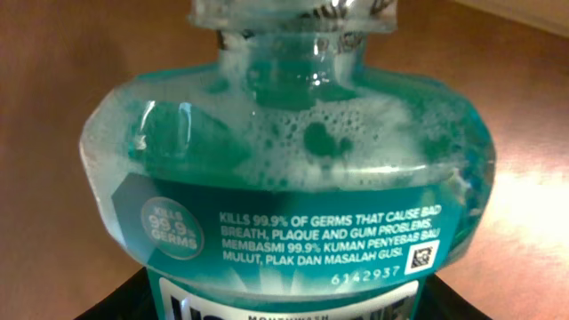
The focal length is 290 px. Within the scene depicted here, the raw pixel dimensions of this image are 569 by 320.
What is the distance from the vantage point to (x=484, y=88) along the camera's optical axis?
0.705 feet

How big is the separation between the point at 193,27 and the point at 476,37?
22.2cm

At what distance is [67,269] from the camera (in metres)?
0.248

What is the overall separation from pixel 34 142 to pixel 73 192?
5.7 cm

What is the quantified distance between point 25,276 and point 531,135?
0.430 m

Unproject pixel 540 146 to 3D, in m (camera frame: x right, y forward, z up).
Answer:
(0.191, 0.212, 0.009)

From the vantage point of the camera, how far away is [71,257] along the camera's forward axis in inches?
9.75

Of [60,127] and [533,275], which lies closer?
[533,275]

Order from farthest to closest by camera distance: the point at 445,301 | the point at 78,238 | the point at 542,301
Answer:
the point at 78,238 → the point at 542,301 → the point at 445,301

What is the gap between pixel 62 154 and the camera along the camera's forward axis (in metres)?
0.248

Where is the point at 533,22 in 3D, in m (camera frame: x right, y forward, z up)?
(0.185, 0.211, 0.100)

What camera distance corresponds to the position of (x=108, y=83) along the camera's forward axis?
24.4cm

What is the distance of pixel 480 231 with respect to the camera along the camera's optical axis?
0.709 feet

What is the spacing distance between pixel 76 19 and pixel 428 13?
29.2cm

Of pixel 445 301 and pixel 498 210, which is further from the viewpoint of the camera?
pixel 498 210

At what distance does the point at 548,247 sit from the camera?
212 millimetres

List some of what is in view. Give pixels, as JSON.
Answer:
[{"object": "mouthwash bottle", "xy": [284, 179]}]

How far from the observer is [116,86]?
0.244 m
